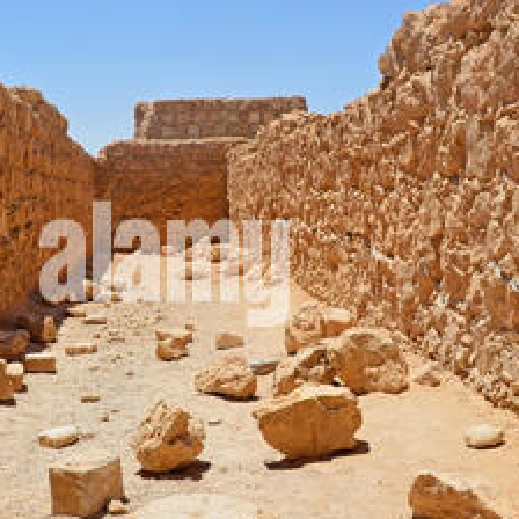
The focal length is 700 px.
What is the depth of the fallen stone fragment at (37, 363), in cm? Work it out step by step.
Endpoints: (23, 362), (57, 363)
Physical span ~ 33.6 cm
Apparent span = sqrt((57 - 23)**2 + (363 - 362)**2) = 34 px
Depth = focal length * physical span / apparent span = 700 * 33.6 / 34 = 691.8 cm
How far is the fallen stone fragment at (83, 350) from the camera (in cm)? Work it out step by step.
Endpoints: (64, 350), (98, 346)
Physical span ~ 37.4 cm
Apparent span = sqrt((98 - 64)**2 + (350 - 346)**2) = 34 px
Depth = focal length * physical span / apparent span = 700 * 37.4 / 34 = 770.0 cm
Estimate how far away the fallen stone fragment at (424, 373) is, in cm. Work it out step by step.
Endpoints: (411, 374), (441, 374)
Physical span ~ 22.0 cm
Apparent span = 441 - 411 = 30 px
Depth = focal length * physical span / apparent span = 700 * 22.0 / 30 = 513.3 cm
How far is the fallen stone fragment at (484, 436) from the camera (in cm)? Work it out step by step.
Endpoints: (464, 437), (505, 435)
Physical span ~ 23.7 cm
Apparent span = sqrt((505 - 464)**2 + (437 - 435)**2) = 41 px
Depth = focal length * physical span / apparent span = 700 * 23.7 / 41 = 404.6 cm
